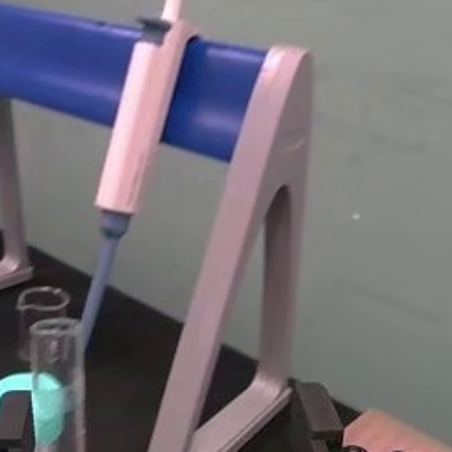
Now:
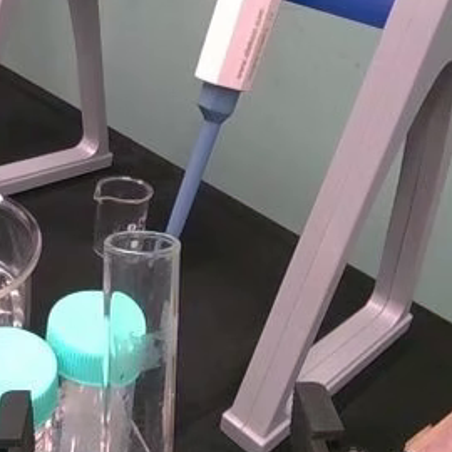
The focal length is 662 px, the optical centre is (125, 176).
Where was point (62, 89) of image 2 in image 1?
out of view
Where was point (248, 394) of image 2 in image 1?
out of view
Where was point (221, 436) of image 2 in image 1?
out of view
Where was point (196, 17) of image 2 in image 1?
[103, 141]
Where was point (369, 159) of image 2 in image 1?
[229, 261]
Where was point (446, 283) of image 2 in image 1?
[335, 366]
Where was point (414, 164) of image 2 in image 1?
[272, 263]
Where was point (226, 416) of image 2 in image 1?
out of view
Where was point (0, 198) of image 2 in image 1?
out of view
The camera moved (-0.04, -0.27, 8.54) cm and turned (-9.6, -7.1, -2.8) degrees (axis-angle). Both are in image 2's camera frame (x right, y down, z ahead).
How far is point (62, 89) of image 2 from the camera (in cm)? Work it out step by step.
Match in image 1: out of view, so can't triangulate
Depth ~ 120.2 cm
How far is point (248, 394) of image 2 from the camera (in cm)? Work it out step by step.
Match in image 1: out of view, so can't triangulate
Depth ~ 32.3 cm
